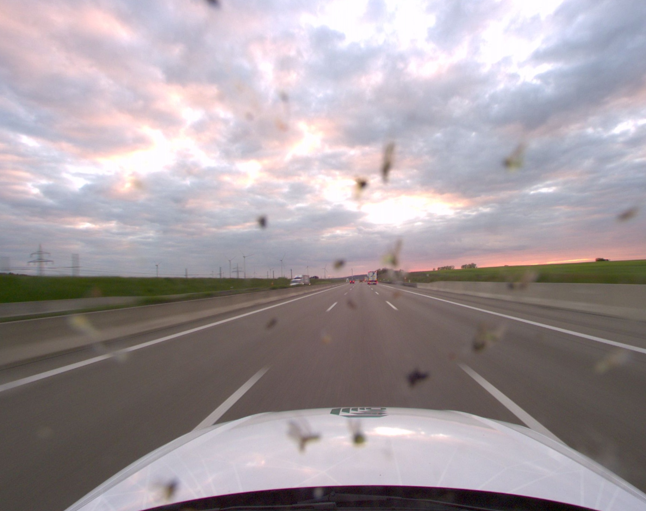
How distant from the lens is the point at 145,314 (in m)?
11.0

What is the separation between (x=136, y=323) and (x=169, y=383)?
6154 mm

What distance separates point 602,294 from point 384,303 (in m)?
10.7

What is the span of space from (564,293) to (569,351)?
10548mm

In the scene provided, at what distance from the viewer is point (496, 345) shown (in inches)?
272

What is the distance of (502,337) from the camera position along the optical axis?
808 cm

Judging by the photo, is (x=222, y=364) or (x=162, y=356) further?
(x=162, y=356)

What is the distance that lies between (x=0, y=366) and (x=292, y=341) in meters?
5.31

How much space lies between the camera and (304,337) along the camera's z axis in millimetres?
8740

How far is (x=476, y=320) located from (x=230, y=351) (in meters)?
8.11

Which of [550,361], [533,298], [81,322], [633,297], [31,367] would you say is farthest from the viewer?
[533,298]

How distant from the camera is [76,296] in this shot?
3655 centimetres

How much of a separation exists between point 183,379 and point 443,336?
19.6 feet

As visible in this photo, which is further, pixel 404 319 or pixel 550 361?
pixel 404 319

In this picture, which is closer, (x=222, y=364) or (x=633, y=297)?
(x=222, y=364)

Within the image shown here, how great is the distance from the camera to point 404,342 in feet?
25.2

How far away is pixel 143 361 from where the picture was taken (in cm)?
665

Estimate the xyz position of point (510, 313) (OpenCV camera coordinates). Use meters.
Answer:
(7.65, 2.31, 13.06)

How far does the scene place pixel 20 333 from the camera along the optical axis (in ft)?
23.5

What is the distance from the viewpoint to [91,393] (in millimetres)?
4831

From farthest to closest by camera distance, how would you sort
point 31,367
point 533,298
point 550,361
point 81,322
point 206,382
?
1. point 533,298
2. point 81,322
3. point 31,367
4. point 550,361
5. point 206,382

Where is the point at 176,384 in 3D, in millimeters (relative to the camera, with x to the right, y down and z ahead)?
(-2111, 1867, 5089)

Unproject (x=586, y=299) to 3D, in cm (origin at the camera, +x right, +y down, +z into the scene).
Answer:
(1088, 176, 1301)
